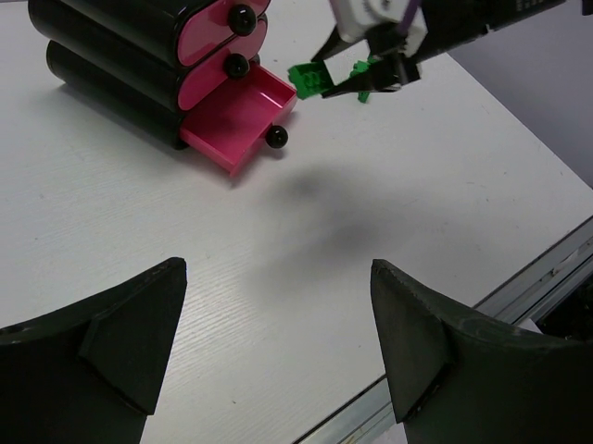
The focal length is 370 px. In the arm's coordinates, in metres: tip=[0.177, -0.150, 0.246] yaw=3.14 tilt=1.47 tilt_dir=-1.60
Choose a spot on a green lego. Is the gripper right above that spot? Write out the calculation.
Green lego: pixel (311, 80)
Spot straight below the gripper: (220, 376)
Error right in the image ≈ 0.045 m
Error up in the image ≈ 0.237 m
Image right, in the arm's axes = (cos(yaw), sin(yaw)) = (cos(3.14), sin(3.14)) = (-1.000, 0.002)
Image up, in the arm's axes = (-sin(yaw), cos(yaw)) = (-0.002, -1.000)
Move = error right × image right + error up × image up = 0.045 × (-1.000, 0.002) + 0.237 × (-0.002, -1.000) = (-0.045, -0.237) m
Target = tip + move = (0.177, -0.150) + (-0.045, -0.237) = (0.132, -0.387) m
Distance to move = √((-0.045)² + (-0.237)²) = 0.241 m
Lined up (within 0.02 m)? 0.241 ≥ 0.02, so no
